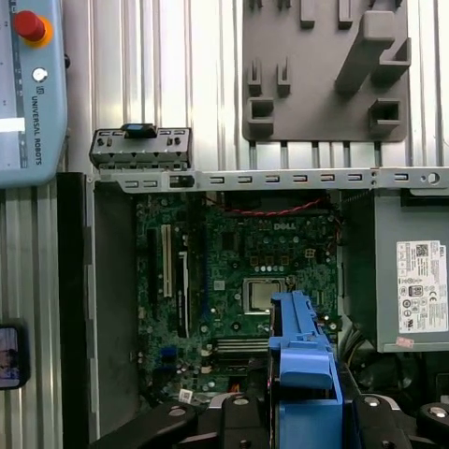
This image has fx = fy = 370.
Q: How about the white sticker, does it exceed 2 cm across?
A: yes
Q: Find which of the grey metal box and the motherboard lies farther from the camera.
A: the motherboard
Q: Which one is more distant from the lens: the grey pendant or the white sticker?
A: the grey pendant
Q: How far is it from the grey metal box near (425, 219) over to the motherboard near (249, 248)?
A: ~21.2 cm
